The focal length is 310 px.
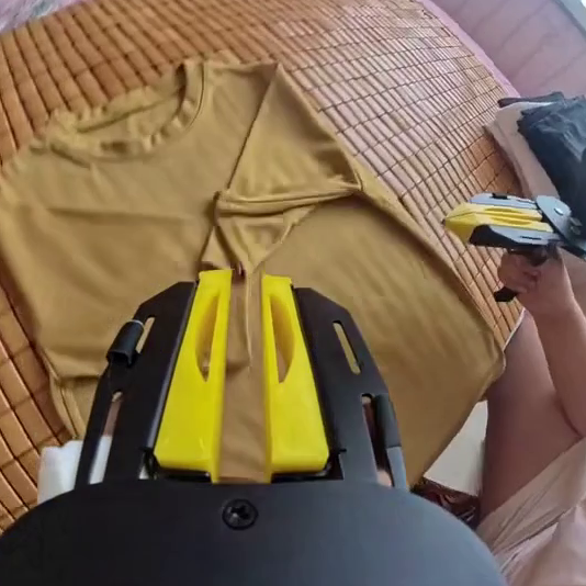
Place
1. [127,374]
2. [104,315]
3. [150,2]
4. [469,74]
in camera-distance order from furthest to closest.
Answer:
[469,74], [150,2], [104,315], [127,374]

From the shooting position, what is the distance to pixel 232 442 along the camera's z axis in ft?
0.816

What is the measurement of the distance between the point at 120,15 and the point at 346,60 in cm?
37.1

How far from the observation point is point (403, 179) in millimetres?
396

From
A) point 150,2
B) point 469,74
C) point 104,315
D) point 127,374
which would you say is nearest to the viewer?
point 127,374

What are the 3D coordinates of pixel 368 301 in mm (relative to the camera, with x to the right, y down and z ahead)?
(81, 9, 330)

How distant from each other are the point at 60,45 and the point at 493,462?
909mm

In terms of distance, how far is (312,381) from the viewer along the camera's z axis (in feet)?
0.268

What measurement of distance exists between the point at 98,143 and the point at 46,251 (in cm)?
12.6

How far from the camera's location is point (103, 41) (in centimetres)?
27.7

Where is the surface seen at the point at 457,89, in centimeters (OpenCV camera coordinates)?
(38.3, -44.0, 55.3)

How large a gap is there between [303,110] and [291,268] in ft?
0.719

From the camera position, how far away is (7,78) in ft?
0.715

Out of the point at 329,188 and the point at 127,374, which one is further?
the point at 329,188

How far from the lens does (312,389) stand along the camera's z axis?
0.261 ft

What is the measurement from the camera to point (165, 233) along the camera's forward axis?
26.6 centimetres

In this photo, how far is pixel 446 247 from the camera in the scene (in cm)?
39.9

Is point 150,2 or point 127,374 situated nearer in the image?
point 127,374

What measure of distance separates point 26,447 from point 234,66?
0.486 meters

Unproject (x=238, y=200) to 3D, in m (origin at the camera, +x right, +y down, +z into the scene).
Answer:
(-0.054, -0.093, 0.299)

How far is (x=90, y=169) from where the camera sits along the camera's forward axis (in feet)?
0.809

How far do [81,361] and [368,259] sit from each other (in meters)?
0.302

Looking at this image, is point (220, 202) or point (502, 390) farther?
point (502, 390)
